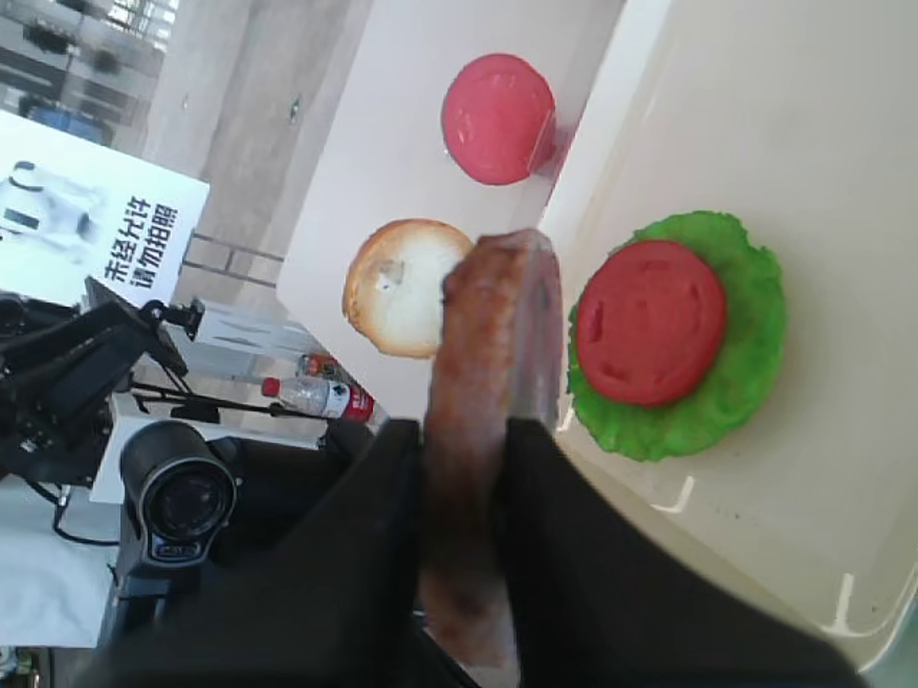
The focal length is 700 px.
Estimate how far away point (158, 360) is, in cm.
122.8
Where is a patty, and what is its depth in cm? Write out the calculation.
Location: (486, 346)
Opposite edges: (456, 658), (517, 231)
Size in the image = sqrt((517 - 456)^2 + (658 - 231)^2) = 431 px
Actual size: about 7.5 cm
Depth = focal length * actual size / size in the image = 700 * 7.5 / 431 = 12.2 cm
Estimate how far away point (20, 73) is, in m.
4.066
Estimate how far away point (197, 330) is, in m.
1.314
